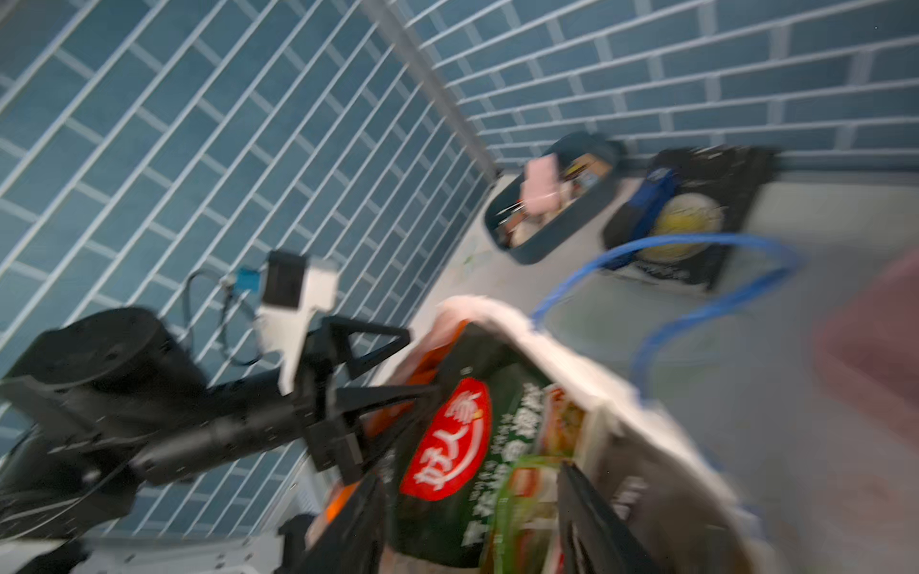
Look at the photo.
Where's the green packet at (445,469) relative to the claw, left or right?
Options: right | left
left
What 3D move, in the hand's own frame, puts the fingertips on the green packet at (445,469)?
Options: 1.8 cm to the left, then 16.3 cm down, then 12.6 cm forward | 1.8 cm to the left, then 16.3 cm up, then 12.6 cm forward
1.8 cm to the left, then 16.3 cm down, then 12.6 cm forward
